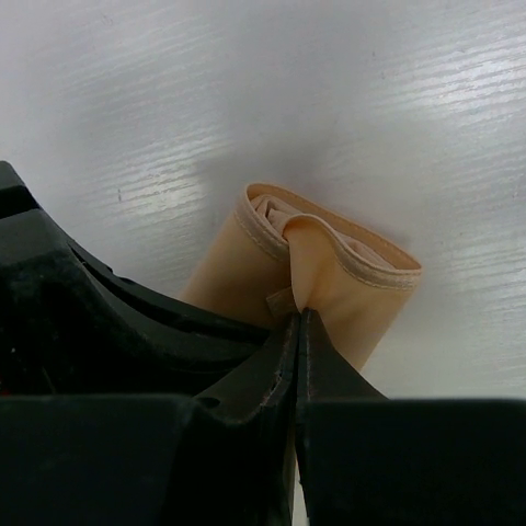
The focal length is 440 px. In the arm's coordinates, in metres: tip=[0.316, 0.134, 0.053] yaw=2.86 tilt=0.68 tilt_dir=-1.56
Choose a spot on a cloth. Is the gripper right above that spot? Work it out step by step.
Cloth: at (285, 254)
Going straight down, the gripper lands at: (319, 299)
Offset right in the picture ≈ -0.006 m
Offset up in the picture ≈ 0.023 m
Picture right, in the arm's axes = (cos(yaw), sin(yaw)) = (cos(2.86), sin(2.86)) = (-0.961, 0.278)
Picture up, in the arm's axes = (-sin(yaw), cos(yaw)) = (-0.278, -0.961)
Move = offset right × picture right + offset up × picture up = -0.006 × (-0.961, 0.278) + 0.023 × (-0.278, -0.961) = (-0.001, -0.024) m
New position = tip + move = (0.316, 0.134) + (-0.001, -0.024) = (0.315, 0.110) m
Length of the move = √((-0.001)² + (-0.024)²) = 0.024 m
Lined up (within 0.02 m)? 0.024 ≥ 0.02, so no
